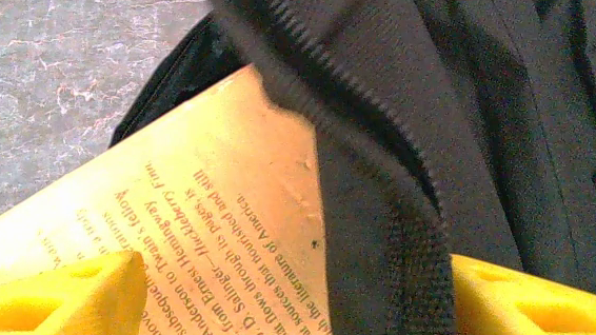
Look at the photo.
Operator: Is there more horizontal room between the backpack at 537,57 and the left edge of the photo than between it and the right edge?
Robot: yes
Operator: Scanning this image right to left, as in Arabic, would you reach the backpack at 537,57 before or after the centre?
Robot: before
